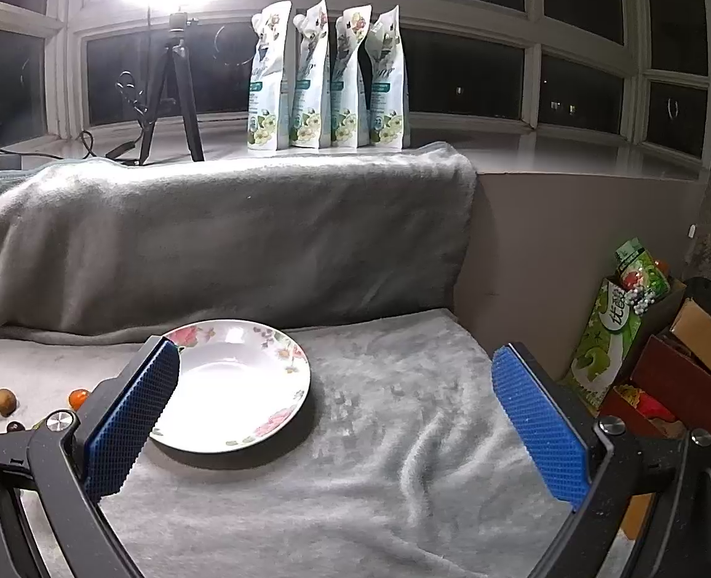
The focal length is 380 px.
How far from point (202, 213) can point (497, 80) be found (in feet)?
4.05

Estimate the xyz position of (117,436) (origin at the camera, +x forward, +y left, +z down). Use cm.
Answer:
(7.1, 5.4, 3.7)

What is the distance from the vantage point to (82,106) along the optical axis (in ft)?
2.72

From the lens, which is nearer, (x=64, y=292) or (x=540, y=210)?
(x=64, y=292)

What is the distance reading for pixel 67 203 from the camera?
0.32 metres

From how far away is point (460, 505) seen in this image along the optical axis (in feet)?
0.81

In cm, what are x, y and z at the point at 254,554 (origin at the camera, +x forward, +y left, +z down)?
(20.9, 6.4, 18.7)

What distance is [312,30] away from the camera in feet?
1.54

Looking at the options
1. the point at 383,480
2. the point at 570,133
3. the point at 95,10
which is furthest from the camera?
the point at 570,133

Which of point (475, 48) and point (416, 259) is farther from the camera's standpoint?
point (475, 48)

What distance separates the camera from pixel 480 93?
1166 mm

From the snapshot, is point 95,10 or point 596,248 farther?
point 95,10

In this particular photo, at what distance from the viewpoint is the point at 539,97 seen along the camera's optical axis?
117.2cm

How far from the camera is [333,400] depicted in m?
0.35

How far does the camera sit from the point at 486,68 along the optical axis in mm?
1121

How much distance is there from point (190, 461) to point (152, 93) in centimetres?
41.1

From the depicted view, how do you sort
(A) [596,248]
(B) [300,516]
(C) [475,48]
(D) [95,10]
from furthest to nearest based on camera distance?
1. (C) [475,48]
2. (D) [95,10]
3. (A) [596,248]
4. (B) [300,516]

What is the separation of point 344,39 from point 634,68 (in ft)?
5.38

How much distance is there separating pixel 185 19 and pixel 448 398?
0.54m

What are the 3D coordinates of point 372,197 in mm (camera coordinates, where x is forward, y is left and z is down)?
(404, -19, -100)

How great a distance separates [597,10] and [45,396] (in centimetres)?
202.9

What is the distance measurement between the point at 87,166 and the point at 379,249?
35.5 centimetres

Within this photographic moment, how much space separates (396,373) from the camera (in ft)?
1.27
